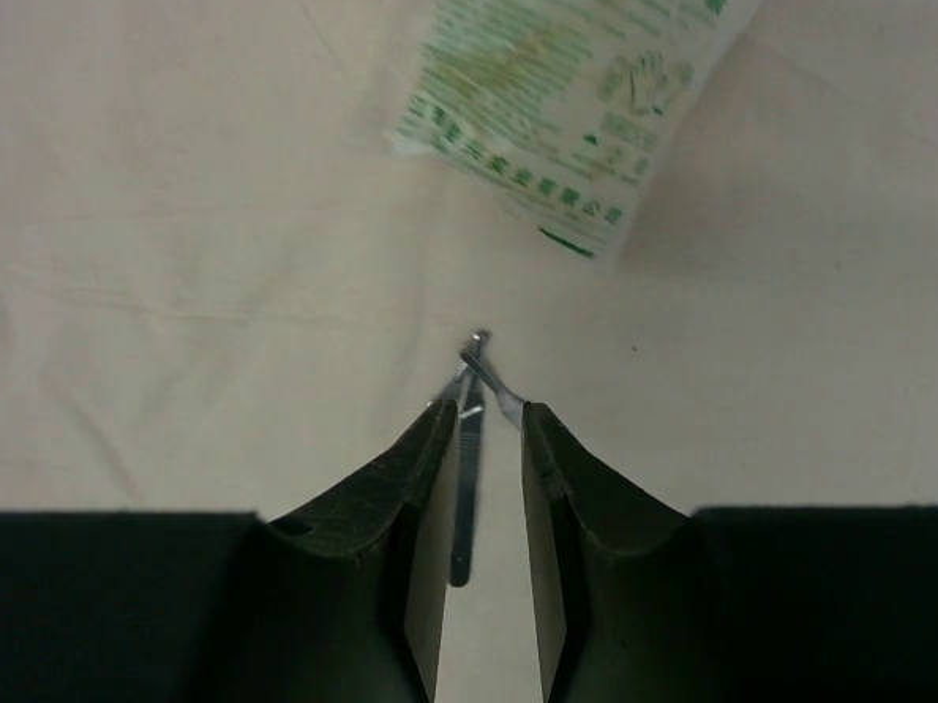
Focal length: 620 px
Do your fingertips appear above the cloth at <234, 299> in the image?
no
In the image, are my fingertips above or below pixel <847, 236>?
below
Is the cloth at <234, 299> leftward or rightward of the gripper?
left
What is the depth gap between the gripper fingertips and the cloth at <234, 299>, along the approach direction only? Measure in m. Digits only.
0.056
